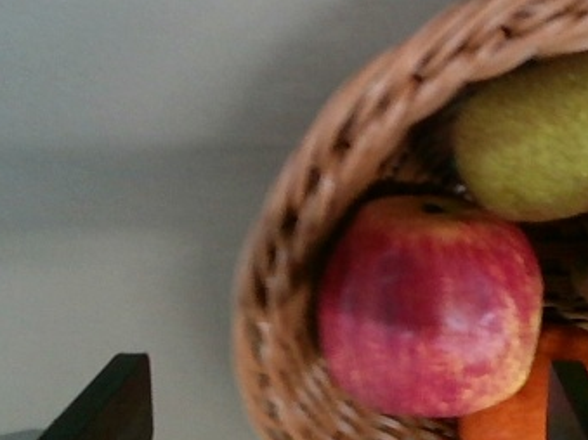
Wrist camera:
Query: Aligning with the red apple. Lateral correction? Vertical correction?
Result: right by 2.1 cm; up by 1.9 cm
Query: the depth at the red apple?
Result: around 19.0 cm
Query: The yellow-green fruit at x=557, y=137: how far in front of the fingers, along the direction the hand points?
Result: around 2.3 cm
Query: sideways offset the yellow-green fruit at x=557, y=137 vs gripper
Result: right by 5.5 cm
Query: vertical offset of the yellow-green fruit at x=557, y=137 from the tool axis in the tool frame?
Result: up by 6.2 cm
